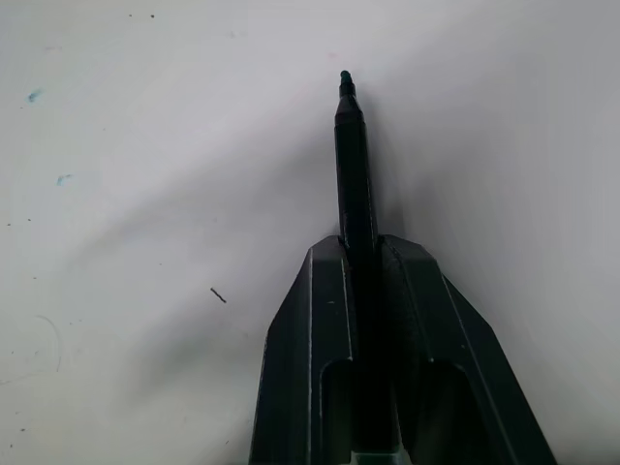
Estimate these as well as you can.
how about the marker at (x=355, y=164), is it farther than 41mm from the camera
Return a boolean.
true
Compute the depth of point (x=498, y=286) in camera coordinates. Use mm.
99mm
If I'm looking through this camera, how far away is point (x=418, y=212), in mm?
105mm
what depth is point (x=276, y=114) at
Use mm.
116mm
Please estimate how far point (x=249, y=164) lies from the marker at (x=355, y=164). Use mm.
35mm
Does the gap between the lens and point (x=249, y=164) exceed 47mm? Return a boolean.
true
